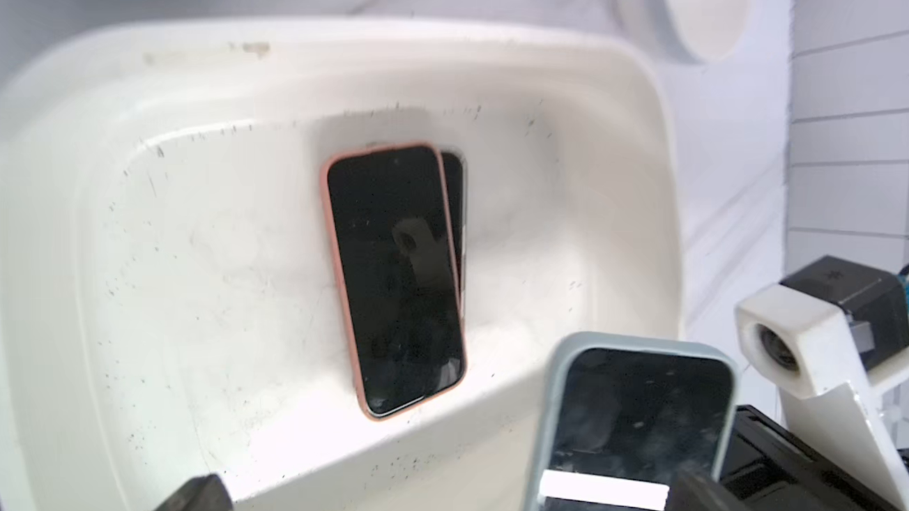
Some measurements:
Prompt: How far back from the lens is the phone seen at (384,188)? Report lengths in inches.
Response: Around 10.6 inches.

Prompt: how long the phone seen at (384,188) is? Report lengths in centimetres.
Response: Around 14.9 centimetres.

